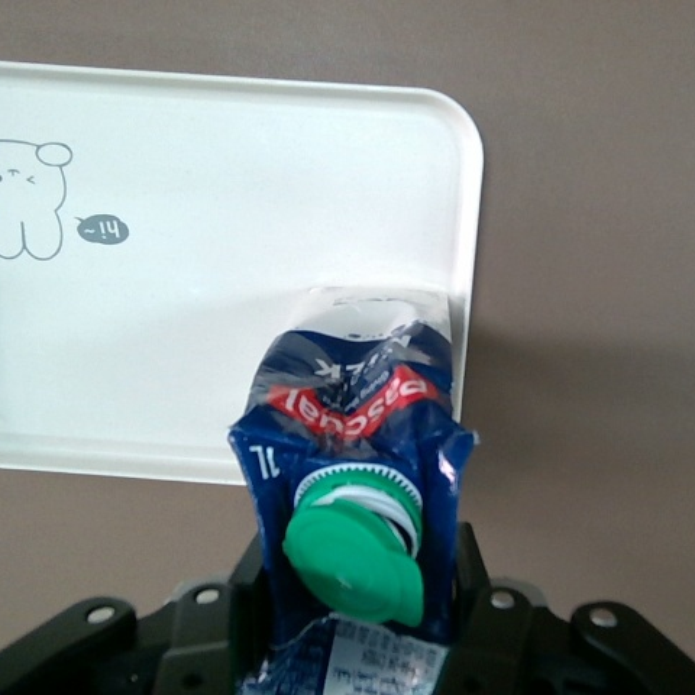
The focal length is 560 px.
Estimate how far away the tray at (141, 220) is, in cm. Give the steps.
Real size ≈ 22.7 cm
Opposite edges: (187, 479), (213, 77)
Apparent size = √((213 − 187)² + (479 − 77)²) = 403 px
Distance = focal length × real size / apparent size = 560 × 22.7 / 403 = 31.5 cm
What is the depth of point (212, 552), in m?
0.35
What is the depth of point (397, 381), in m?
0.15
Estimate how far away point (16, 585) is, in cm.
35.7
